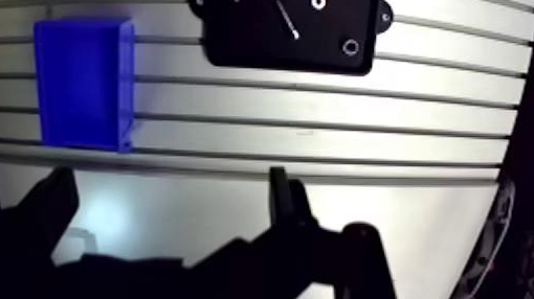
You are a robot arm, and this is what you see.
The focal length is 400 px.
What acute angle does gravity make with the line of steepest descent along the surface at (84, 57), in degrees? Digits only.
88
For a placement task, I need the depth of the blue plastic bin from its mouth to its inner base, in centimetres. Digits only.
7.0
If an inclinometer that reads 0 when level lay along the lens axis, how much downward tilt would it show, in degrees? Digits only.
65
